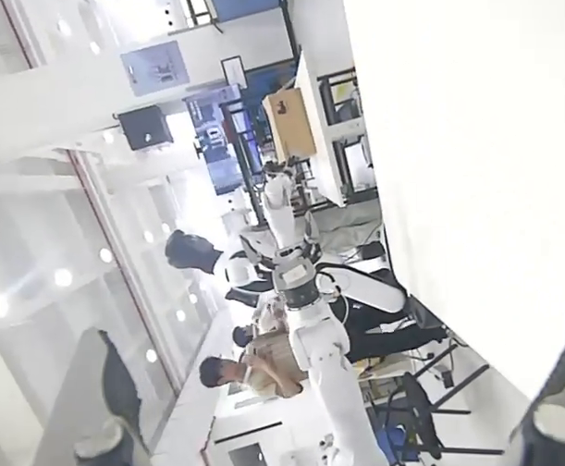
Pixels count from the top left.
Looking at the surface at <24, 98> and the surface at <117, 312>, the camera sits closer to the surface at <24, 98>.
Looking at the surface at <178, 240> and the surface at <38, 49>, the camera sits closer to the surface at <178, 240>.
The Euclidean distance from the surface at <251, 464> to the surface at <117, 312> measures two hundred thirty-one centimetres.
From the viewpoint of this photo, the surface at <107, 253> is five hundred fourteen centimetres away.
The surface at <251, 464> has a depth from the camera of four hundred fifty-two centimetres.
